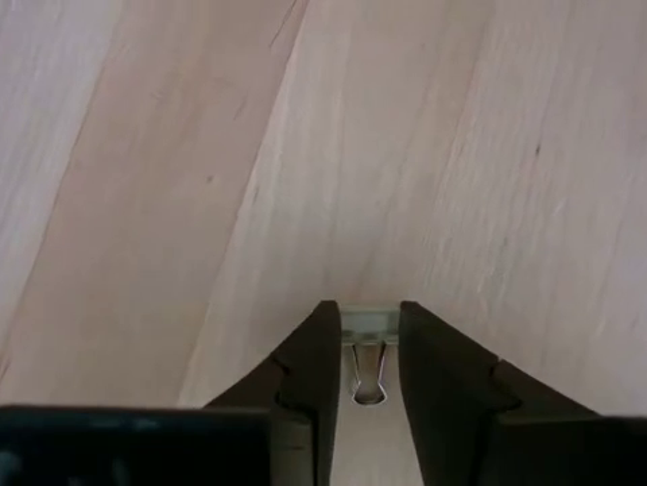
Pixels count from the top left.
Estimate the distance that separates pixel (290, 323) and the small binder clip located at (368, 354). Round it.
2 centimeters

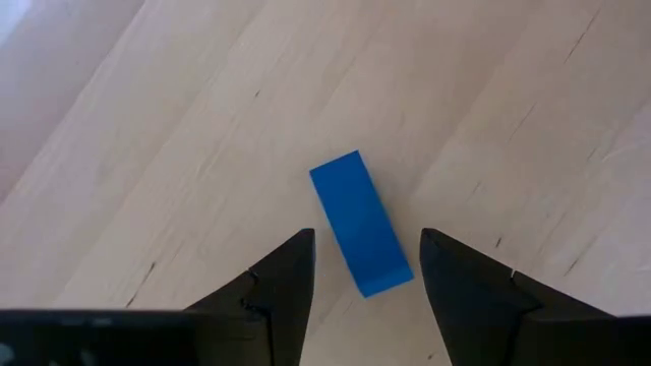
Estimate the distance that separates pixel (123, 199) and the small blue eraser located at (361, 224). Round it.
10 centimeters

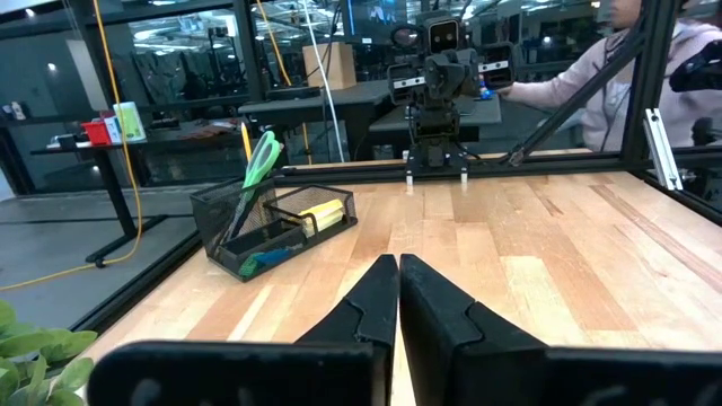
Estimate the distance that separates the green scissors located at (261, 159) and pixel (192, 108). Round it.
344 centimeters

